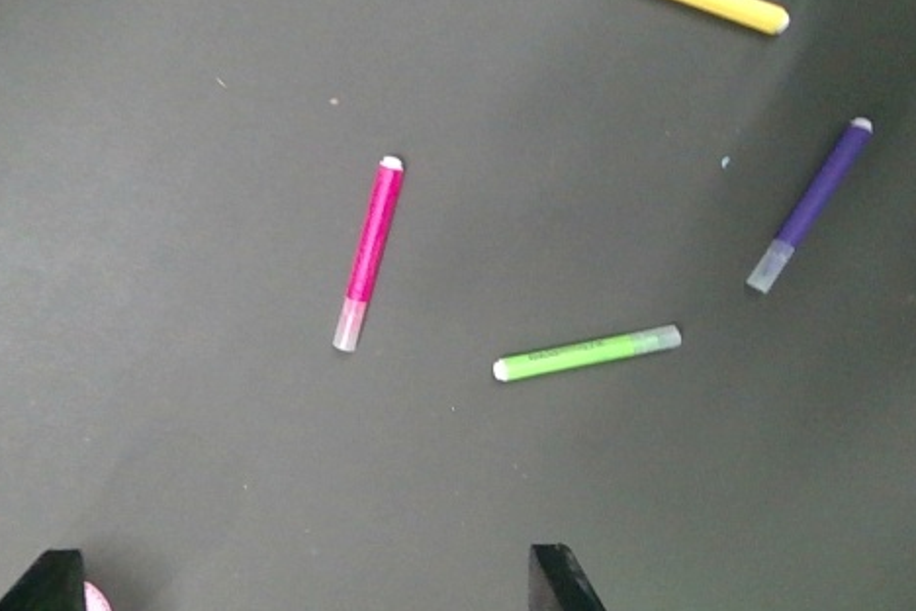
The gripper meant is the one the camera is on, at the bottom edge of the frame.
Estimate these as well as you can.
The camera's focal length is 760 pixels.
end effector aim correction toward the pink marker near [388, 179] = Right by 3.0 centimeters, then up by 11.9 centimeters
the pink marker near [388, 179] distance from lens = 50.3 centimeters
